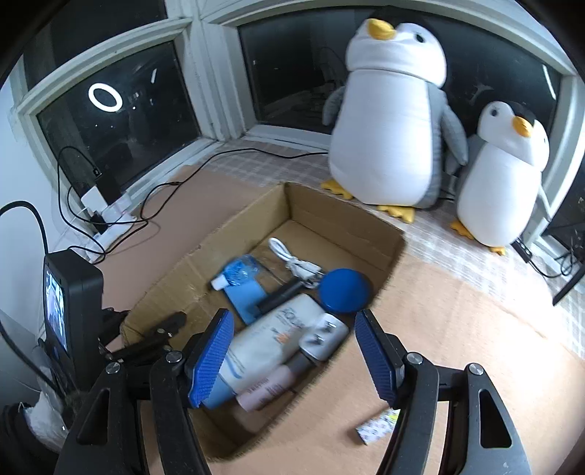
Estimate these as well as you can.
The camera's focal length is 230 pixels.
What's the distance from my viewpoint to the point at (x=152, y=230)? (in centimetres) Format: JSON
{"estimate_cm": 34.6}
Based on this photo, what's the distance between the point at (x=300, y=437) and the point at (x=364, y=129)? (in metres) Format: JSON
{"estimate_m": 0.342}
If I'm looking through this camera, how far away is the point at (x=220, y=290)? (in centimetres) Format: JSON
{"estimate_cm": 25.3}
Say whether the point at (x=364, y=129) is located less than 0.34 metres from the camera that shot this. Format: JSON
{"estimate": true}
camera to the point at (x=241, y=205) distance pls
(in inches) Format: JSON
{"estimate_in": 13.8}
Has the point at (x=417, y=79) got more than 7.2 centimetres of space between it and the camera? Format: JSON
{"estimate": true}
